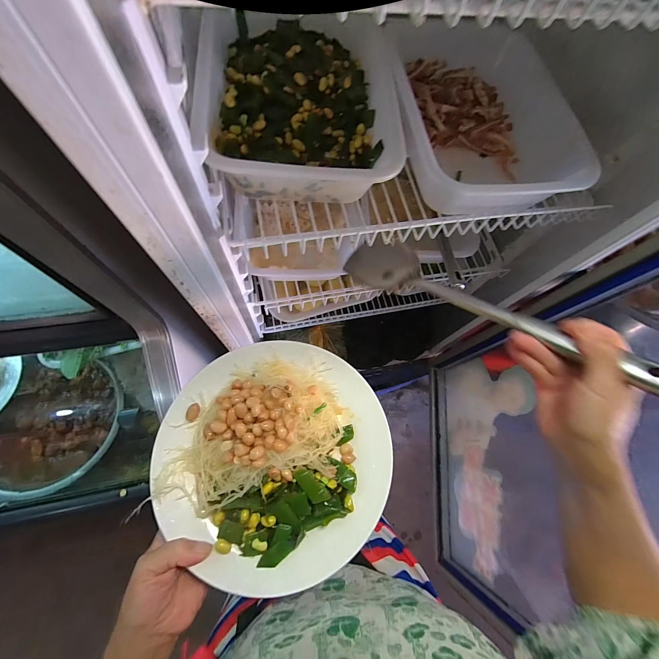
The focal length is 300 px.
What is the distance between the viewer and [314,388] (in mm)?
345

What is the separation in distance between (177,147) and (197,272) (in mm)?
98

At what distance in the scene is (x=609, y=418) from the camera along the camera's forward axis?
0.236 meters

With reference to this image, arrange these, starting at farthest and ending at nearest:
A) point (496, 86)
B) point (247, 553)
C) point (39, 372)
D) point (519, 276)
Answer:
point (39, 372) → point (519, 276) → point (496, 86) → point (247, 553)

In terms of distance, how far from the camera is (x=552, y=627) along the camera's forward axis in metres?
0.267

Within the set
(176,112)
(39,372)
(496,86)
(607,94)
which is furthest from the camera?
(39,372)

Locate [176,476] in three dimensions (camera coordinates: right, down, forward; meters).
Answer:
(-0.156, 0.152, 0.306)

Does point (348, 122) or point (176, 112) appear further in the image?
point (348, 122)

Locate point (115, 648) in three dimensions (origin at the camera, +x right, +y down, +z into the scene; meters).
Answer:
(-0.181, 0.270, 0.250)

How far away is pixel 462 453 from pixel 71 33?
36.86 inches

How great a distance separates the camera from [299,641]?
0.759ft

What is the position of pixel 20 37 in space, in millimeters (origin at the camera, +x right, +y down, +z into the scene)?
(-112, -106, 113)

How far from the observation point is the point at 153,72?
0.196 m

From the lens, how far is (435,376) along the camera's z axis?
3.158 ft

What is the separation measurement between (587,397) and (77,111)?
373mm

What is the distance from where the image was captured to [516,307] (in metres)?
0.611

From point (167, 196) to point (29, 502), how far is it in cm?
82.0

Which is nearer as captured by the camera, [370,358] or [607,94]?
[607,94]

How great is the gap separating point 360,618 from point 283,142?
19.51 inches

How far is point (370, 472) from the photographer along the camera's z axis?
327 mm

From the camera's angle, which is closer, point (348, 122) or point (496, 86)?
point (348, 122)

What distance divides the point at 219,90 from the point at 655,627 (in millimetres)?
636

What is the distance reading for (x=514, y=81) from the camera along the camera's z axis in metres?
0.427
